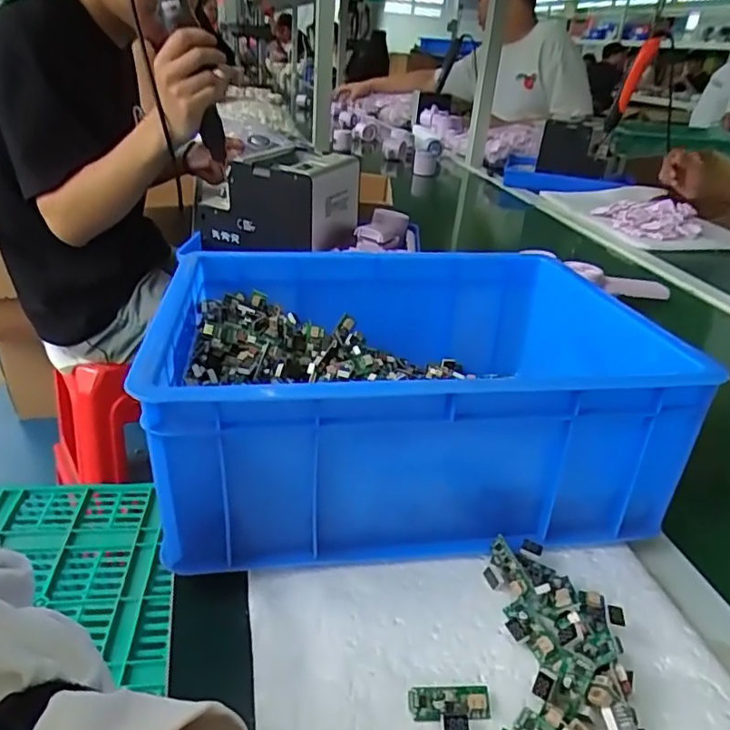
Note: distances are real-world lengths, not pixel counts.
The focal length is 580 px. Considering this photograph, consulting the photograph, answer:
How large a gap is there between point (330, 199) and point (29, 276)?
539mm

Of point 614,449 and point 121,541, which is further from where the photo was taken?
point 121,541

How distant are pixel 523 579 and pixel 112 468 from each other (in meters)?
1.00

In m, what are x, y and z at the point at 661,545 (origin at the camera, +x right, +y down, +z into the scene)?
(0.207, 0.126, 0.397)

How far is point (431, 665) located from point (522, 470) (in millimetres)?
123

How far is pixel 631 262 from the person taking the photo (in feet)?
3.57

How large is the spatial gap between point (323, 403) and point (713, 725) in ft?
0.82

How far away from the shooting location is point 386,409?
0.996ft

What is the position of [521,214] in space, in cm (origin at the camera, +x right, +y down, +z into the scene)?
(38.4, -36.7, 142.4)

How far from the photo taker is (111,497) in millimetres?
884

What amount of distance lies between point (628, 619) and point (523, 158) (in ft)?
4.69

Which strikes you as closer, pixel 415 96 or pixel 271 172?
pixel 271 172

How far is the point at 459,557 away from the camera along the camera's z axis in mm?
362

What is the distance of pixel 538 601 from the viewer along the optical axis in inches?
13.05

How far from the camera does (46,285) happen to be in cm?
92.3

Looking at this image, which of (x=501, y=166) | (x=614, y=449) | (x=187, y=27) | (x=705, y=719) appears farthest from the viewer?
(x=501, y=166)

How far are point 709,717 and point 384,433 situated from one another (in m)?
0.22

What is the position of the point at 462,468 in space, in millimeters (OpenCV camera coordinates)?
(58, 62, 341)

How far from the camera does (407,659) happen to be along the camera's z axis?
0.987ft

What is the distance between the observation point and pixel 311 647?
306 millimetres

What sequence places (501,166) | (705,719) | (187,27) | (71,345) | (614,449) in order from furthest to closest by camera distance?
(501,166), (71,345), (187,27), (614,449), (705,719)

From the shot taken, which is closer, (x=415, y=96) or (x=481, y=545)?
(x=481, y=545)

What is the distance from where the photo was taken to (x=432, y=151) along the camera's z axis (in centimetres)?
154.5
